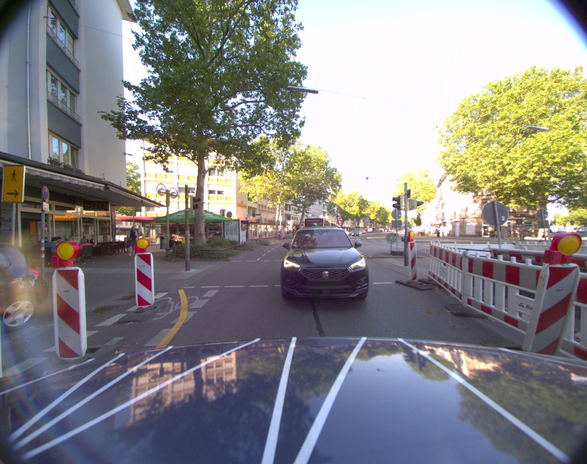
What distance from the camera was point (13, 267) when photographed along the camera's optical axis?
3.38 metres

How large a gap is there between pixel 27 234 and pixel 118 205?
6.36 metres

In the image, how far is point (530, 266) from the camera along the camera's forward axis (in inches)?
143

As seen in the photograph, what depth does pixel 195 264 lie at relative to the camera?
1019 centimetres

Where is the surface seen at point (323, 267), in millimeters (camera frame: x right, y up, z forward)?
(559, -638, 4007)

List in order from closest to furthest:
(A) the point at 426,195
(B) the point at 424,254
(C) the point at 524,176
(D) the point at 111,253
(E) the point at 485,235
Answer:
(B) the point at 424,254 < (D) the point at 111,253 < (C) the point at 524,176 < (E) the point at 485,235 < (A) the point at 426,195

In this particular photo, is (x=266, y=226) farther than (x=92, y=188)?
Yes

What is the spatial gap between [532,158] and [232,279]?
115 feet

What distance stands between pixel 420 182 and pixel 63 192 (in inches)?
2321

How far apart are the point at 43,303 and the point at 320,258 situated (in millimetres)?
3978

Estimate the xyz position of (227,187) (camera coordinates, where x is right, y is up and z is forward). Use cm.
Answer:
(-1051, 728, 3227)

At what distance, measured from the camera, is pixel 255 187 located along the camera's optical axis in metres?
30.5

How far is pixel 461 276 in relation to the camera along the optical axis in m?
3.73

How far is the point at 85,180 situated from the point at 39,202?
10.6ft

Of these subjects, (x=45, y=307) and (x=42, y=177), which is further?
(x=42, y=177)

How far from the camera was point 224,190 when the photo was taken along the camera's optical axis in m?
32.2

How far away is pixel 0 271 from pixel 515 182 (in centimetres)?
4175

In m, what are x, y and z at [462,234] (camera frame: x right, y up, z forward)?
(34.11, -0.05, 41.83)

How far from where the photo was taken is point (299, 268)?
4011 millimetres

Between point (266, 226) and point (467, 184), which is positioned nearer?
point (467, 184)

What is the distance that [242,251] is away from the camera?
14600 mm

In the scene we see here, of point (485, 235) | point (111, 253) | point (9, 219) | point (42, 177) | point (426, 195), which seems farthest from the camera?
point (426, 195)

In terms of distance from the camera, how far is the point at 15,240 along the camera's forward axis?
8.27m
